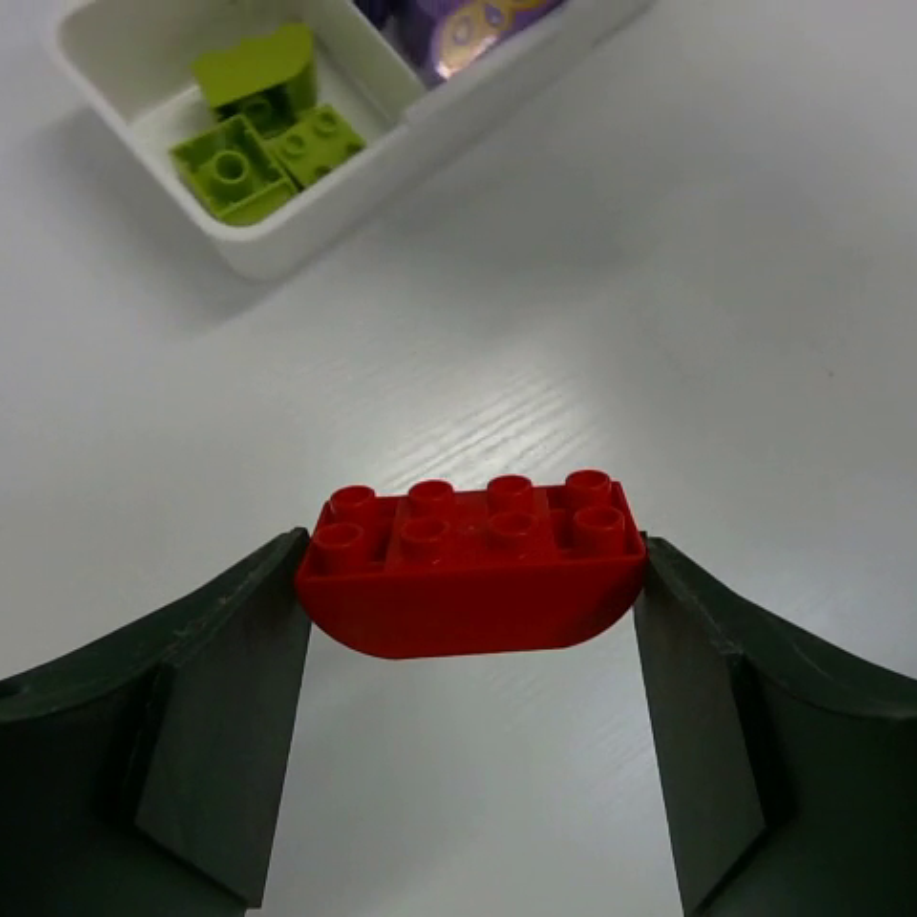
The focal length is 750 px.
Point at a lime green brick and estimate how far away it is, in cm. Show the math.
Position in the image: (323, 142)
Endpoints: (287, 169), (345, 121)
Apparent size = √((345 − 287)² + (169 − 121)²) = 75 px
Actual size ≈ 3.1 cm
Depth = focal length × actual size ÷ apparent size = 750 × 3.1 ÷ 75 = 31.0 cm
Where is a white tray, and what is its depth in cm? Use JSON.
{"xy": [128, 52], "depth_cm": 26.9}
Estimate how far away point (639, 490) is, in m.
0.320
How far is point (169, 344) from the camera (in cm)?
28.4
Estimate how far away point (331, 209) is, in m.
0.271
